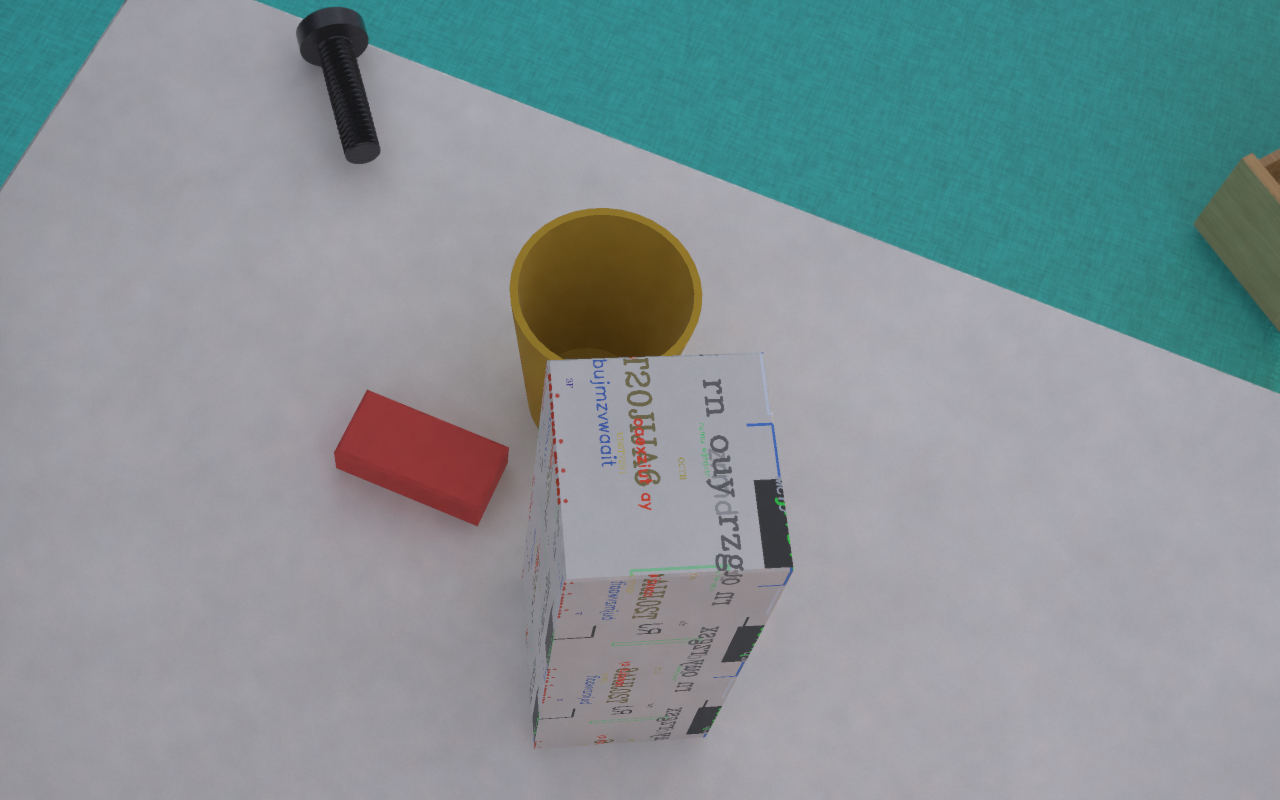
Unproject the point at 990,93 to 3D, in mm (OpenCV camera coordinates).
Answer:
(318, -278, 1598)

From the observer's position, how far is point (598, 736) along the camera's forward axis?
656mm

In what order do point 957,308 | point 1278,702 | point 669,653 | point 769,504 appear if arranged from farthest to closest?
point 957,308, point 1278,702, point 669,653, point 769,504

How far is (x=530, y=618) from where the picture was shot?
650mm

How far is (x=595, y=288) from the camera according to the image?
0.698 meters

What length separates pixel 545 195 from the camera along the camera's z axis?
0.768 m

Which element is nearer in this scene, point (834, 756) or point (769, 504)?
point (769, 504)

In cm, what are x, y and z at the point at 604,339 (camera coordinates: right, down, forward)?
(-1.5, -2.5, 72.8)

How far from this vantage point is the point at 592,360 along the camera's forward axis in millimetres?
523

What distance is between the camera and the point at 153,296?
0.729 metres

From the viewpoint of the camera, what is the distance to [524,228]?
760 millimetres

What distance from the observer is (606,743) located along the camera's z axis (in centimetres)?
66.7

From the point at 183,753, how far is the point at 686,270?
258 millimetres

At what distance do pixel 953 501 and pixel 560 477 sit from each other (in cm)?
26.7

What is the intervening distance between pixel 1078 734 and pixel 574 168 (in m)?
0.319

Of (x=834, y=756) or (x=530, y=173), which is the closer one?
(x=834, y=756)

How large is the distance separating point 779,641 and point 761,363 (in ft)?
0.642
